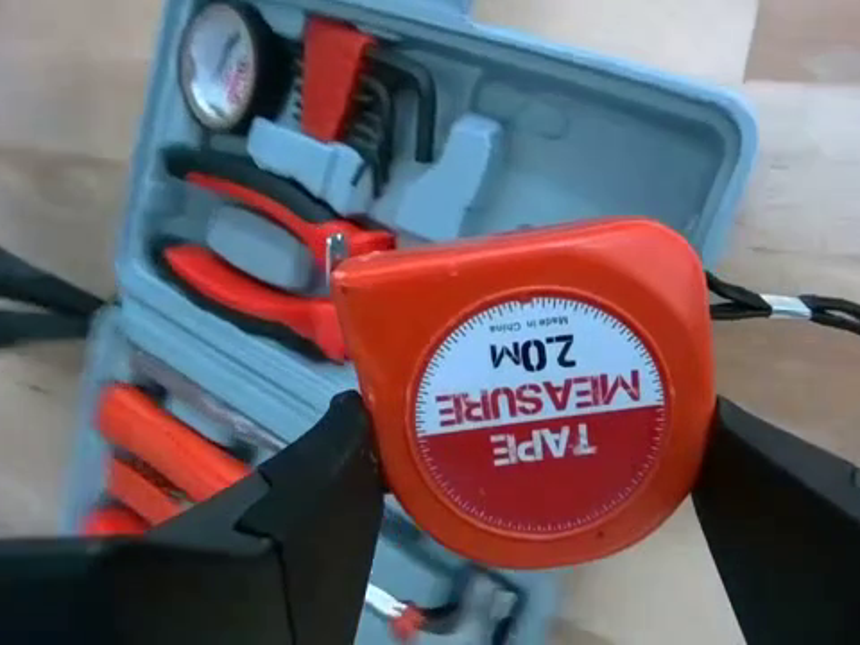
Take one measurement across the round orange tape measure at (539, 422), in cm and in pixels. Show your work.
Real size ≈ 5.7 cm
Edges: (510, 233), (562, 566)
Apparent size = √((562 − 510)² + (566 − 233)²) = 337 px
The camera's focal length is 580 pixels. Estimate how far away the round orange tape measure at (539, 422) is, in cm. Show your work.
Depth = focal length × real size / apparent size = 580 × 5.7 / 337 = 9.8 cm
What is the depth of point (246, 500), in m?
0.065
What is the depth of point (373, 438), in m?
0.092
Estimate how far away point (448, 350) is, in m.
0.091
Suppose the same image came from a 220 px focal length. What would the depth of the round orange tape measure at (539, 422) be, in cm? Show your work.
Depth = focal length × real size / apparent size = 220 × 5.7 / 337 = 3.7 cm
